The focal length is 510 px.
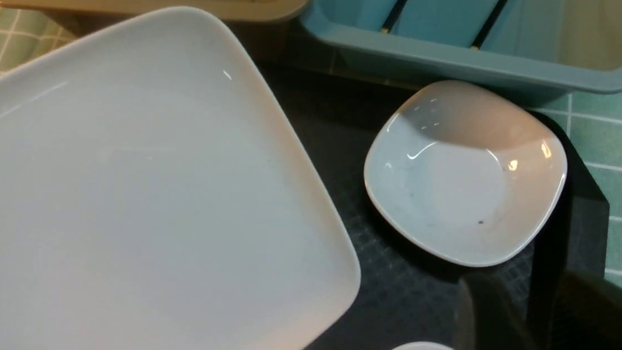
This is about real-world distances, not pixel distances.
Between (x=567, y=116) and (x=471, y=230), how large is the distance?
0.133m

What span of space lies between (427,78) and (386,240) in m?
0.127

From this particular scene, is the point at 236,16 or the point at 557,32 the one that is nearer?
the point at 236,16

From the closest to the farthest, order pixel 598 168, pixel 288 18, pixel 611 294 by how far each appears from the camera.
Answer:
pixel 611 294 → pixel 288 18 → pixel 598 168

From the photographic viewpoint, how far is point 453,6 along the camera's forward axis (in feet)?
1.382

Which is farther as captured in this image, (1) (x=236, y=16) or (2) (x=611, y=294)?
(1) (x=236, y=16)

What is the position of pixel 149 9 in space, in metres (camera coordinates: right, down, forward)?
(-0.102, -0.105, 0.330)

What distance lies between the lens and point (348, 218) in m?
0.371

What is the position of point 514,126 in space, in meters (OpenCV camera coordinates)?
(0.147, -0.036, 0.361)

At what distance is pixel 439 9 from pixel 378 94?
0.095 meters

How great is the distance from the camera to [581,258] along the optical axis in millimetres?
321

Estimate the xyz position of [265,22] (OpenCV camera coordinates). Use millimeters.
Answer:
(-28, -95, 320)

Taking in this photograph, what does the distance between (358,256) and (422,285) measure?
0.049m

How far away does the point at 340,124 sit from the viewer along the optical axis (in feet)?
1.300

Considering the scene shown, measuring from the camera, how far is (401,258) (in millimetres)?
355

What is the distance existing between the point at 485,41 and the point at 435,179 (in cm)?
12.9

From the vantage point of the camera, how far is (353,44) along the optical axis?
329 millimetres

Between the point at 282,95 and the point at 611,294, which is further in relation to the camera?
the point at 282,95

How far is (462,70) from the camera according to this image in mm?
332

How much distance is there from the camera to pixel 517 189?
0.354 meters

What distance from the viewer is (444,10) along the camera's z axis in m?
0.421

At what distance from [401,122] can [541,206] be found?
0.365ft

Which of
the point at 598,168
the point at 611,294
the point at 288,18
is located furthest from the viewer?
the point at 598,168
